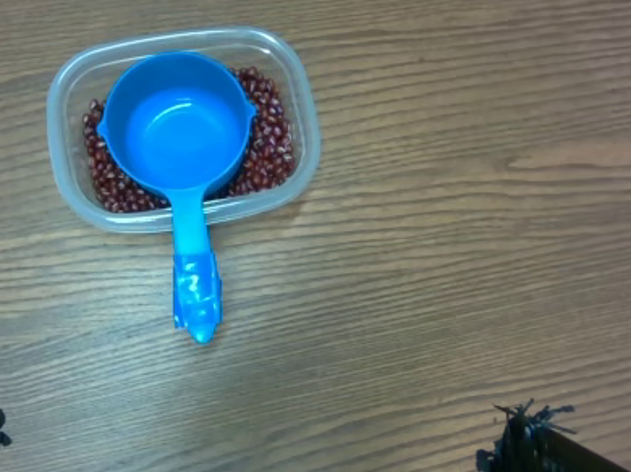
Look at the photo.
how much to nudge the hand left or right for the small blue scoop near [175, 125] left: 1.9 inches
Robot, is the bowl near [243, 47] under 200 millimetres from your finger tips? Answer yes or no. no
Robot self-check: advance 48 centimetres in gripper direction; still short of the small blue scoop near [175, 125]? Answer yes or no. no
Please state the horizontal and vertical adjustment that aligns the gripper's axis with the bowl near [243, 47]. left: 0.1 inches, up: 2.0 inches
